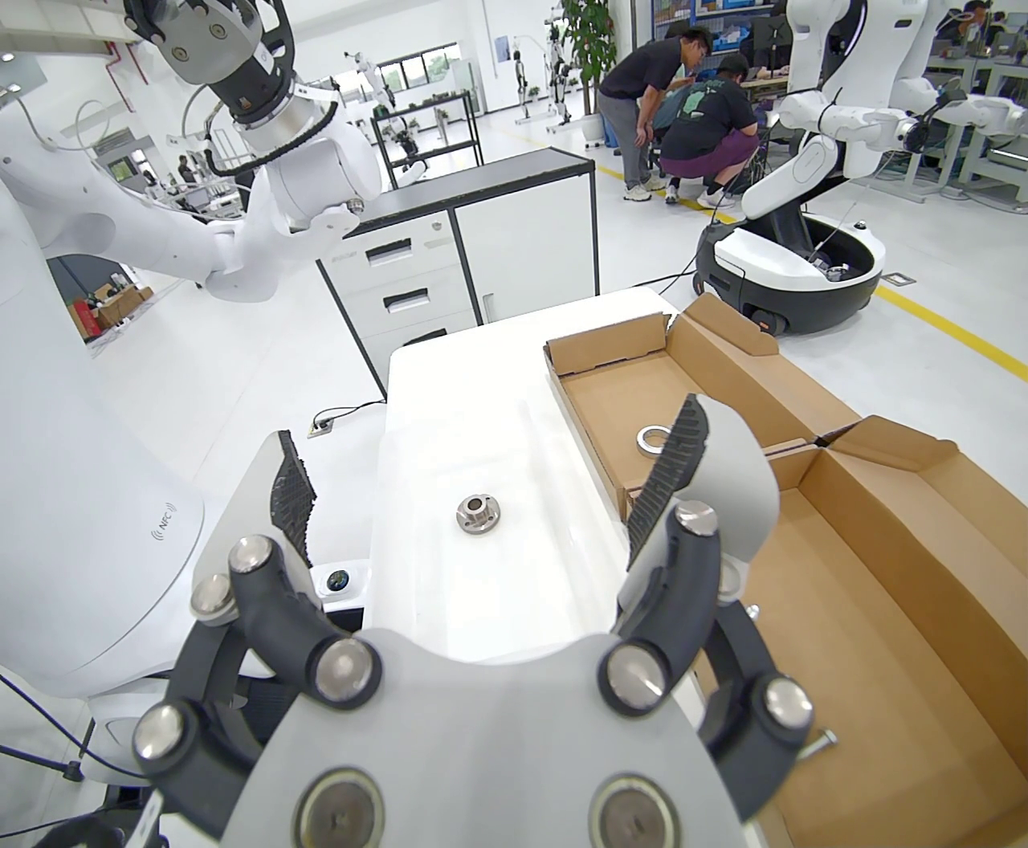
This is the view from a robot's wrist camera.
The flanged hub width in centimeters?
5.5 cm or so.
